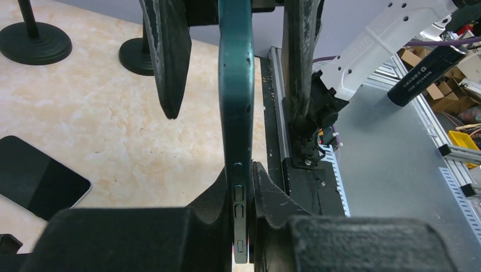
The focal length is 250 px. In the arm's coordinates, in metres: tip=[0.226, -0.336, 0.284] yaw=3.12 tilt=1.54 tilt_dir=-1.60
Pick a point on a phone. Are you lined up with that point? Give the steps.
Phone: at (41, 184)
Going straight down, the gripper lands at: (244, 167)
Gap right in the picture ≈ -0.226 m
Gap up in the picture ≈ 0.078 m, ignoring height (the point only appears below the landing spot because of the viewpoint)
Picture right, in the arm's axes = (cos(yaw), sin(yaw)) = (cos(3.12), sin(3.12)) = (-1.000, 0.022)
Picture up, in the arm's axes = (-sin(yaw), cos(yaw)) = (-0.022, -1.000)
Move = gap right * picture right + gap up * picture up = -0.226 * (-1.000, 0.022) + 0.078 * (-0.022, -1.000) = (0.224, -0.083) m
Goal = tip + move = (0.226, -0.336) + (0.224, -0.083) = (0.450, -0.419) m
Length of the move = sqrt(0.224^2 + (-0.083)^2) = 0.239 m
Lined up (within 0.02 m)? 0.239 >= 0.02, so no
